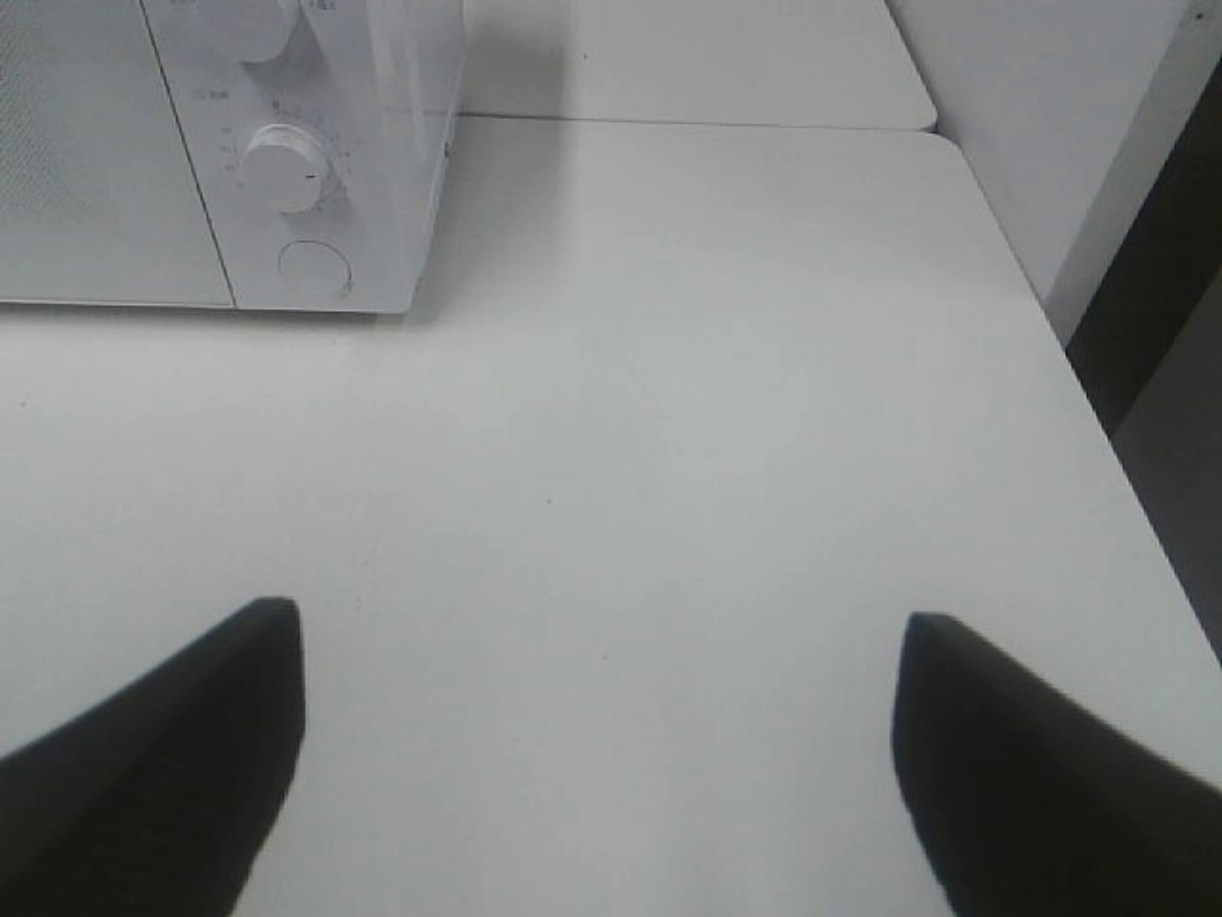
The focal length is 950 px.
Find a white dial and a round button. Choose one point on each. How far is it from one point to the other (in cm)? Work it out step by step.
White dial: pixel (287, 167), depth ≈ 43.5 cm
Round button: pixel (316, 268), depth ≈ 49.3 cm
Gap in the image plane ≈ 3.7 cm
Depth gap = 49.3 - 43.5 = 5.8 cm
Total distance = √(gap in the image plane² + depth gap²) = √(3.7² + 5.8²) = 6.9 cm
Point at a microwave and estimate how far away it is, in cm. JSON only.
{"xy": [210, 153], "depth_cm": 44.7}
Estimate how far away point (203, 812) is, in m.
0.09
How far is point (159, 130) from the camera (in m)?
0.44
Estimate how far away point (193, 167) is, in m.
0.46
